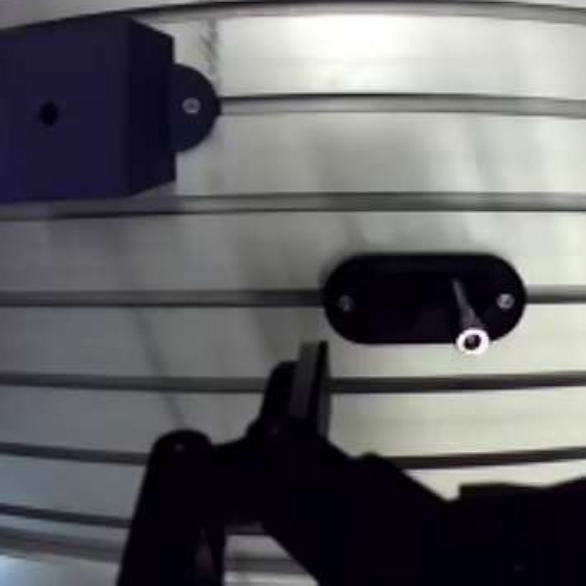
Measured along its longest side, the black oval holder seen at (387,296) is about 4.1 inches.
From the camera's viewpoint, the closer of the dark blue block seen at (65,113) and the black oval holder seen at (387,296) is the dark blue block.
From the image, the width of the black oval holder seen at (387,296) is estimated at 1.8 inches.
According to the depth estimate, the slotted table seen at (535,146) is 12.3 inches from the camera.
